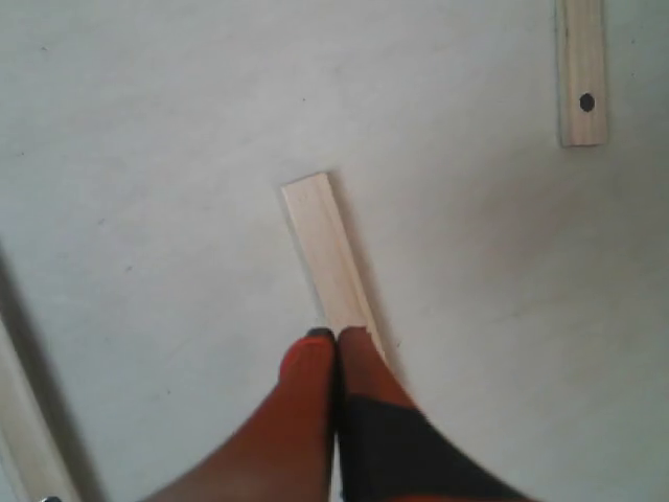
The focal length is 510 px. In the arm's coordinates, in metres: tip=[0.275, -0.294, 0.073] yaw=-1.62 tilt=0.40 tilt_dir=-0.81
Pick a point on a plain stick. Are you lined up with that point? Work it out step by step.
Plain stick: at (326, 245)
Spot straight below the gripper: (279, 298)
Offset right in the image ≈ 0.018 m
Offset up in the image ≈ 0.020 m
Image right, in the arm's axes = (cos(yaw), sin(yaw)) = (cos(-1.62), sin(-1.62)) = (-0.049, -0.999)
Image up, in the arm's axes = (-sin(yaw), cos(yaw)) = (0.999, -0.049)
Move = offset right * image right + offset up * image up = 0.018 * (-0.049, -0.999) + 0.020 * (0.999, -0.049) = (0.019, -0.019) m
New position = tip + move = (0.275, -0.294) + (0.019, -0.019) = (0.294, -0.313) m
Length of the move = sqrt(0.019^2 + (-0.019)^2) = 0.027 m
Lined up (within 0.02 m)? 0.027 >= 0.02, so no
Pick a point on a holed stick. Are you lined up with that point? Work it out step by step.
Holed stick: at (581, 63)
Spot straight below the gripper: (279, 298)
Offset right in the image ≈ 0.124 m
Offset up in the image ≈ 0.092 m
Image right, in the arm's axes = (cos(yaw), sin(yaw)) = (cos(-1.62), sin(-1.62)) = (-0.049, -0.999)
Image up, in the arm's axes = (-sin(yaw), cos(yaw)) = (0.999, -0.049)
Move = offset right * image right + offset up * image up = 0.124 * (-0.049, -0.999) + 0.092 * (0.999, -0.049) = (0.086, -0.128) m
New position = tip + move = (0.275, -0.294) + (0.086, -0.128) = (0.361, -0.422) m
Length of the move = sqrt(0.086^2 + (-0.128)^2) = 0.154 m
Lined up (within 0.02 m)? 0.154 >= 0.02, so no
